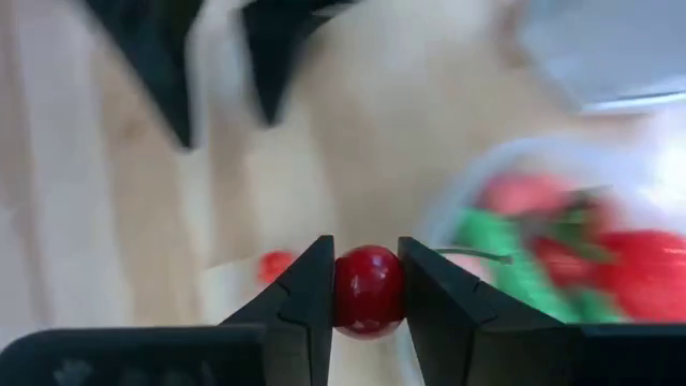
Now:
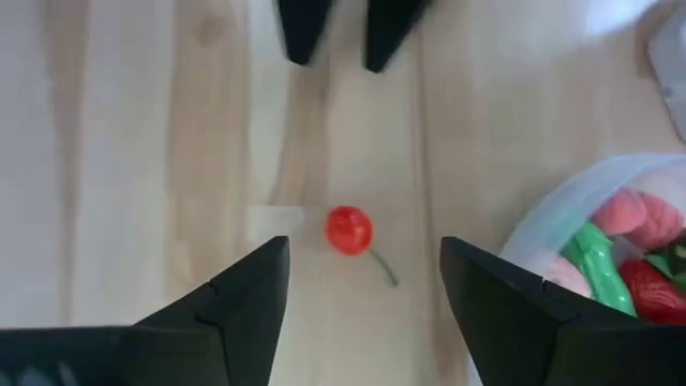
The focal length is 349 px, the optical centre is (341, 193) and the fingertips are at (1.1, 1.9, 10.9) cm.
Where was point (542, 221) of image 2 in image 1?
[436, 220]
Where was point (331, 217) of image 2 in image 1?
[264, 263]
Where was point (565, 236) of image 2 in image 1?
[453, 229]
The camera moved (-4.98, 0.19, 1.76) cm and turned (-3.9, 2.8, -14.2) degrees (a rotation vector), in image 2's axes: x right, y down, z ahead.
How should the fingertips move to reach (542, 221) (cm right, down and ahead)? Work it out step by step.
In image 1: (436, 220)
Lens distortion: small
Without the rotation = (436, 220) rotated by (3.9, -2.8, 14.2) degrees = (411, 216)
Disparity in x = 411 - 542 = -131 px
Pixels from centre = 411 - 341 = 70 px
Depth = (focal length · move right - pixels from centre · move ahead) / disparity = (349 · (-4.98) - 70 · 1.76) / (-131) = (-1738.02 - 123.2) / (-131) = -1861.22 / (-131) = 14.2 cm
Right of the camera = (x - centre x) · depth / focal length = (542 - 341) · 14.2 / 349 = 8.2 cm
Down from the camera = (y - centre y) · depth / focal length = (221 - 193) · 14.2 / 349 = 1.1 cm
From the fingertips = (right, down, depth) - fingertips = (8.2, 1.1, 14.2) - (1.1, 1.9, 10.9) = (7.1, -0.8, 3.3) cm
Between the fingers? no
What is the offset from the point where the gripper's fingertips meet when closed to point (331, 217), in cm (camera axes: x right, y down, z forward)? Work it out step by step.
In image 1: (264, 263)
Lens distortion: small
Without the rotation = (264, 263) rotated by (3.9, -2.8, 14.2) degrees = (235, 216)
Disparity in x = 235 - 331 = -96 px
Pixels from centre = 235 - 341 = -106 px
Depth = (focal length · move right - pixels from centre · move ahead) / disparity = (349 · (-4.98) - (-106) · 1.76) / (-96) = (-1738.02 - (-186.56)) / (-96) = -1551.46 / (-96) = 16.2 cm
Right of the camera = (x - centre x) · depth / focal length = (331 - 341) · 16.2 / 349 = -0.5 cm
Down from the camera = (y - centre y) · depth / focal length = (217 - 193) · 16.2 / 349 = 1.1 cm
From the fingertips = (right, down, depth) - fingertips = (-0.5, 1.1, 16.2) - (1.1, 1.9, 10.9) = (-1.6, -0.8, 5.3) cm
Between the fingers? no
